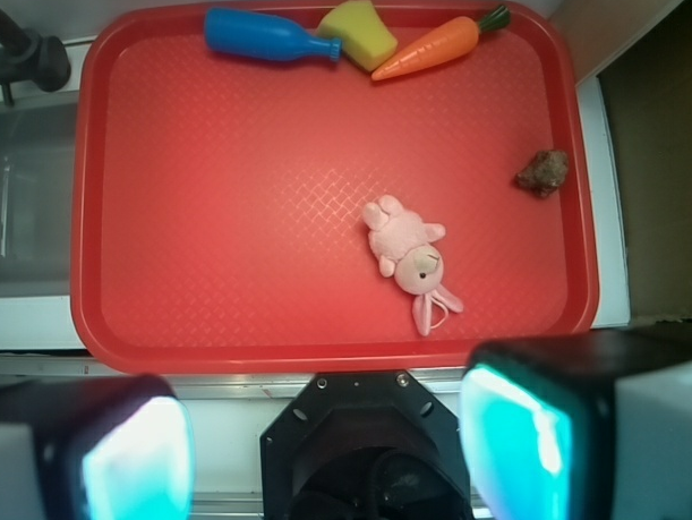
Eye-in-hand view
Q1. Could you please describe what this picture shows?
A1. A camera on a gripper looks down at a tray holding several small items, including a plush toy, a bottle-shaped object and a carrot, with parts of the gripper visible along the bottom edge.

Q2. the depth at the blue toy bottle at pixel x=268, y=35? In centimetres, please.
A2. 29.3 centimetres.

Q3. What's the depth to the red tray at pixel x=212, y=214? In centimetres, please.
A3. 30.4 centimetres.

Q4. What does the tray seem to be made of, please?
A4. It seems to be made of plastic.

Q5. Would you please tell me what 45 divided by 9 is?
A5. It is 5.

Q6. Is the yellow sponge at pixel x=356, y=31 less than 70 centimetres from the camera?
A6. Yes.

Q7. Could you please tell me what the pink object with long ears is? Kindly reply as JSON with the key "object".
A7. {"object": "plush bunny"}

